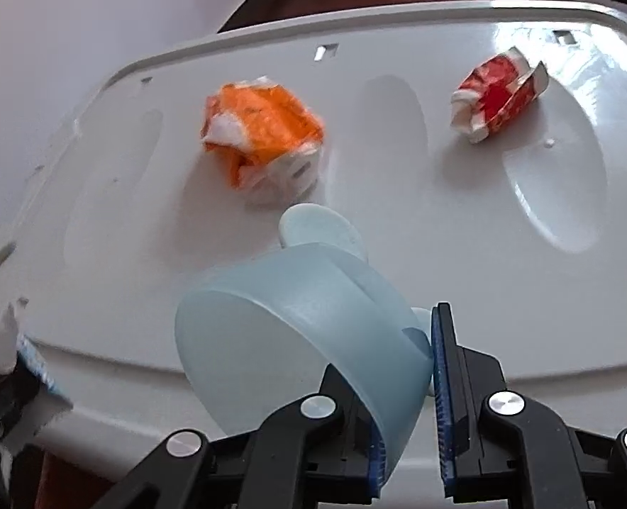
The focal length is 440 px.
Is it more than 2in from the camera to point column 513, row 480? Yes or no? yes
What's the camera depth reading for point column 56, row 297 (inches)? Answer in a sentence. It's 11.8in away.
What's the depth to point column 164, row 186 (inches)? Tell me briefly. Approximately 13.3in.
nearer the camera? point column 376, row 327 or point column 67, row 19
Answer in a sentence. It's point column 376, row 327.
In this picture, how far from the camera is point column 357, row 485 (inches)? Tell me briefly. 2.6in from the camera.
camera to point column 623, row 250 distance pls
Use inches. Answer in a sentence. The depth is 7.8in.
